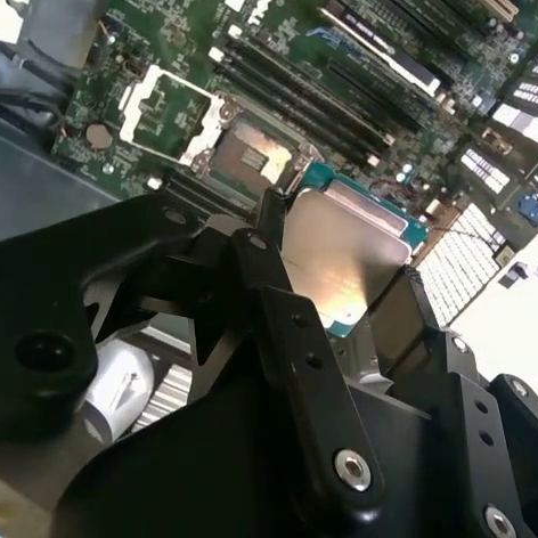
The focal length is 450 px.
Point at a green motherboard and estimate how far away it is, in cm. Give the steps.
Position in the image: (215, 90)
Endpoints: (71, 102), (495, 102)
Size in pixels = 495 - 71 = 424 px
Real size ≈ 33.9 cm
Distance = focal length * real size / size in pixels = 450 * 33.9 / 424 = 36.0 cm
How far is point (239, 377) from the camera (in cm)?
8.1
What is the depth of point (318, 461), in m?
0.060
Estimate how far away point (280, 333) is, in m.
0.080
